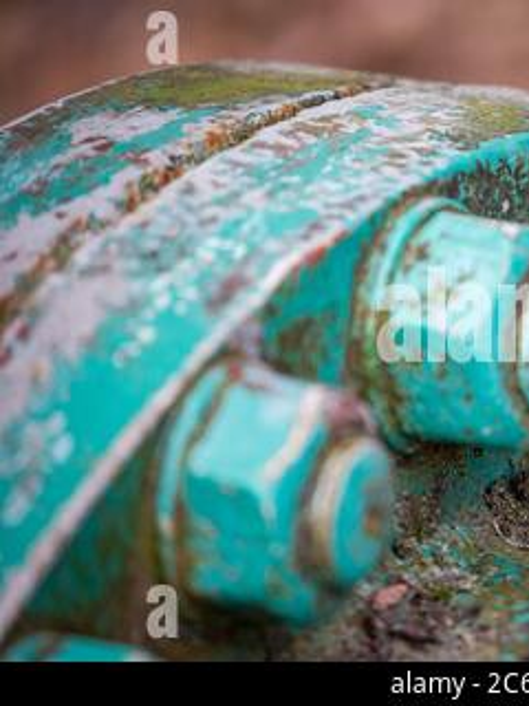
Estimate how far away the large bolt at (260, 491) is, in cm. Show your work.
Edge pixels: (276, 373), (276, 617)
Actual size ≈ 4.0 cm
Size in the image = 617 - 373 = 244 px
Focal length ≈ 3090 px
Distance from the camera = focal length * actual size / size in the image = 3090 * 4.0 / 244 = 50.7 cm
